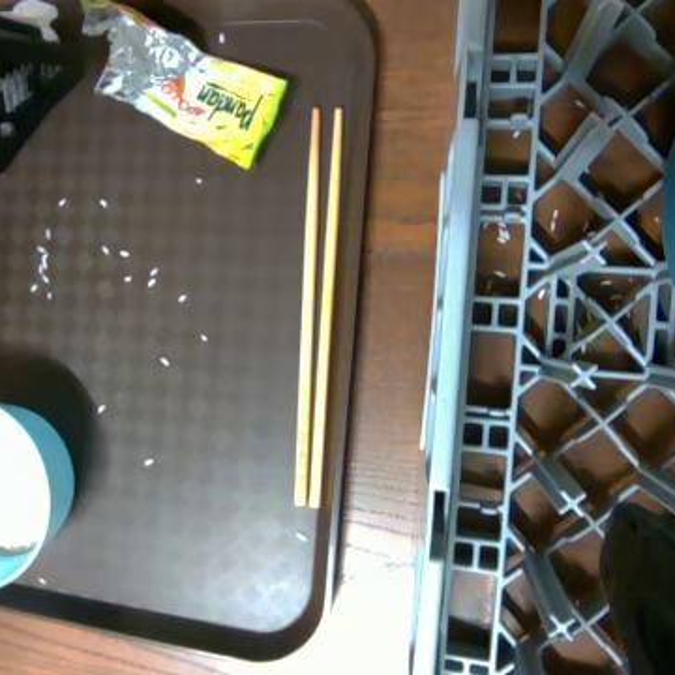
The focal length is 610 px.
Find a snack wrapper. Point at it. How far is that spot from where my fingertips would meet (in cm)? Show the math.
Where the fingertips would meet: pixel (291, 558), depth ≈ 9.5 cm
Snack wrapper: pixel (205, 94), depth ≈ 38.1 cm
Ahead = object depth − fingertip depth = 38.1 − 9.5 = 28.6 cm
Right of the fingertips ≈ -5.4 cm
Down from the fingertips ≈ -18.5 cm
Straight-line distance = √(ahead² + right² + down²) = √(28.6² + (-5.4)² + (-18.5)²) = 34.5 cm
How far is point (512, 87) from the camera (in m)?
0.33
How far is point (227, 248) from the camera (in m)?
0.38
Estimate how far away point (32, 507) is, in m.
0.41
